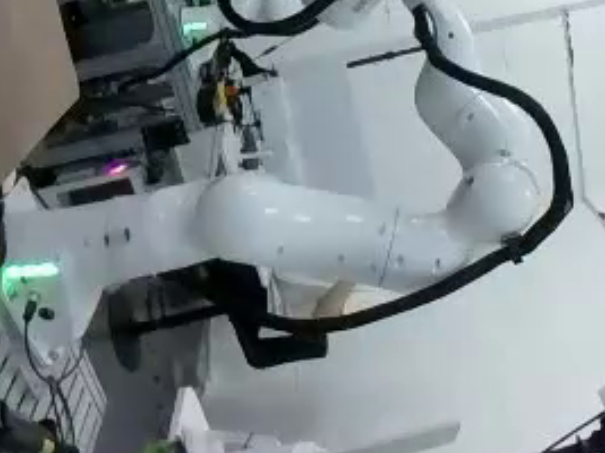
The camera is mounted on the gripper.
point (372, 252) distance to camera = 1.005 metres
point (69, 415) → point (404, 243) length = 0.538 metres
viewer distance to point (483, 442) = 3.020 metres
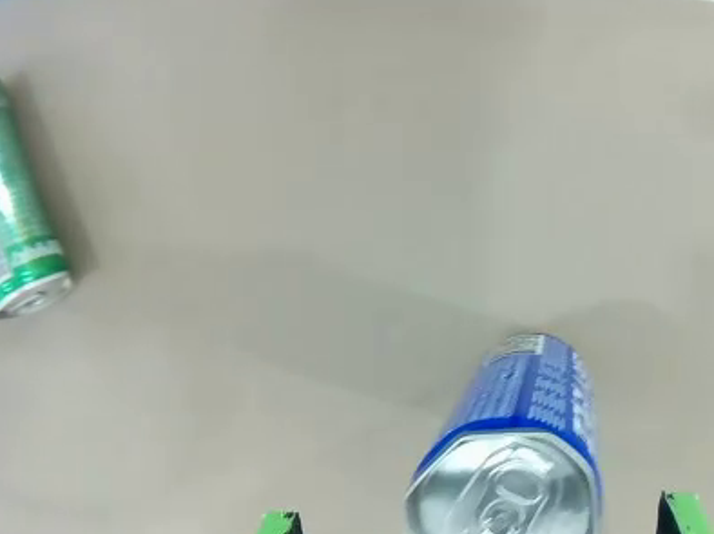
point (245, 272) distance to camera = 0.303 metres
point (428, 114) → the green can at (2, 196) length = 0.222 metres
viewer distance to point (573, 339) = 0.257 metres
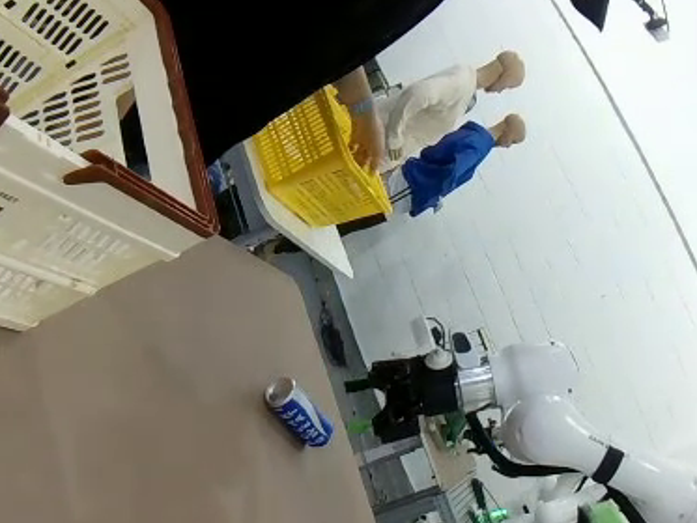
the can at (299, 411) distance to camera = 1.039 metres
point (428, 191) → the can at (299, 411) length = 2.041 metres
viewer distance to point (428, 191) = 2.959 metres
